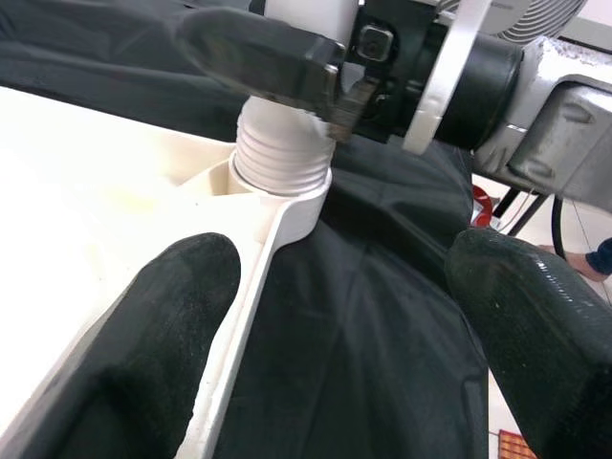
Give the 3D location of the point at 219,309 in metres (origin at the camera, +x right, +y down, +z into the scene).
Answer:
(-0.020, 0.017, 0.086)

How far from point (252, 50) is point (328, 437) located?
14.4 centimetres

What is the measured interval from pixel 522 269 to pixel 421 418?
0.12 m

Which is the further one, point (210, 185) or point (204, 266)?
point (210, 185)

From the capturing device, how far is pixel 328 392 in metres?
0.17

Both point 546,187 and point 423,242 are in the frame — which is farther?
point 423,242

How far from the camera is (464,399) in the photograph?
0.609 ft

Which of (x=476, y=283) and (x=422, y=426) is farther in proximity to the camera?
(x=422, y=426)

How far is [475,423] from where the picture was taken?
0.589 feet

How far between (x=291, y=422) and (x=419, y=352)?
0.08 metres

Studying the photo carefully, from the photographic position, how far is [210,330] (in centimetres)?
8.1

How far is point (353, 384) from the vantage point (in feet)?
0.57

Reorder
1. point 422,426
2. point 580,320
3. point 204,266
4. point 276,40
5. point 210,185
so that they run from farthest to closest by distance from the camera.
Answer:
point 210,185 → point 422,426 → point 276,40 → point 204,266 → point 580,320

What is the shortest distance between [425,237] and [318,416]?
13.7 centimetres

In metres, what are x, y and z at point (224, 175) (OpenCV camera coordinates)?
(-0.049, -0.032, 0.221)

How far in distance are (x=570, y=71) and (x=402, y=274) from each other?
0.452ft

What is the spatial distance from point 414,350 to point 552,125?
4.80 inches

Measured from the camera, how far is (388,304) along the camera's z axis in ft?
0.69

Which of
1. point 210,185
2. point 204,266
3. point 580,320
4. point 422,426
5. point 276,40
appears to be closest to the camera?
point 580,320

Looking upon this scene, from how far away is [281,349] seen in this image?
180mm

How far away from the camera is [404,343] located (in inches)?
7.77

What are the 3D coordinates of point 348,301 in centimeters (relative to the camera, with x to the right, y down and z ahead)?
(2.1, 3.7, 20.7)

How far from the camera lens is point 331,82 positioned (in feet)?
0.38
